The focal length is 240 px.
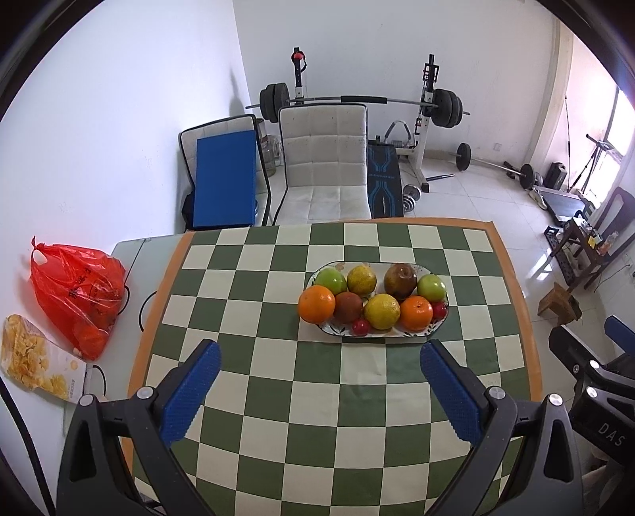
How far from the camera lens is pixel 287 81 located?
1586mm

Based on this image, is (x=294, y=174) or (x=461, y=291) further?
(x=294, y=174)

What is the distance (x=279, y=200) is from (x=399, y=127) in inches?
55.02

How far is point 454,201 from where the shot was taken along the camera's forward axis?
167.8cm

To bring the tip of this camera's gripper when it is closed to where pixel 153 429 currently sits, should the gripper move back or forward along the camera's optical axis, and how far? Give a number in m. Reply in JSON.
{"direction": "back", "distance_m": 0.083}

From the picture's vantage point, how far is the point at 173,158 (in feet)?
3.007

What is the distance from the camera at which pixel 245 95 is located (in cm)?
161.7

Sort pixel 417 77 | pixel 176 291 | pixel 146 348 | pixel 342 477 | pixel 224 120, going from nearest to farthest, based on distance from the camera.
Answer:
pixel 342 477, pixel 146 348, pixel 176 291, pixel 224 120, pixel 417 77

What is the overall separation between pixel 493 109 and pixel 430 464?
2649 millimetres

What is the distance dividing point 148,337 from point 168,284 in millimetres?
139

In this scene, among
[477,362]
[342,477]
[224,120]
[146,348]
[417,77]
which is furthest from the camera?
[417,77]

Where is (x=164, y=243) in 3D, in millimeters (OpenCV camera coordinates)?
(-445, -74, 595)

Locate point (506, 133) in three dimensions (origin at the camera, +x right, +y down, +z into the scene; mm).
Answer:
(1919, -1387, 1627)

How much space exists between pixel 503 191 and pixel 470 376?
8.325 feet

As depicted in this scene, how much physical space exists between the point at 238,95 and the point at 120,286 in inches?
68.74

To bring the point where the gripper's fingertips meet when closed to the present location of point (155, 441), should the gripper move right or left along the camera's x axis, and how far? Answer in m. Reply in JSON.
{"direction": "left", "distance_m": 0.046}

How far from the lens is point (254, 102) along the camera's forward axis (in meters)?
1.746

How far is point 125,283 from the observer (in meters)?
0.524

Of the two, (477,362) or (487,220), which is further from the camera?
(487,220)

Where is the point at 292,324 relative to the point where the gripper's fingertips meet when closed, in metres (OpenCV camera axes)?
(-0.049, 0.069, 0.309)

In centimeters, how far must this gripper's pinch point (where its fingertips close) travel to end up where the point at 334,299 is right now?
26.3

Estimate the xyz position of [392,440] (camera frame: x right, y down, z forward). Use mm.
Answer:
(117, 274, 305)

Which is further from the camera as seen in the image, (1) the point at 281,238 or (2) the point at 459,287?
(1) the point at 281,238

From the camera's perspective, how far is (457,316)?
418 mm

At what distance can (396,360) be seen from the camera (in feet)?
1.265

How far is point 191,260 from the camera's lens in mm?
547

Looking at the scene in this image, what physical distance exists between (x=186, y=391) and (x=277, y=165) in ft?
7.435
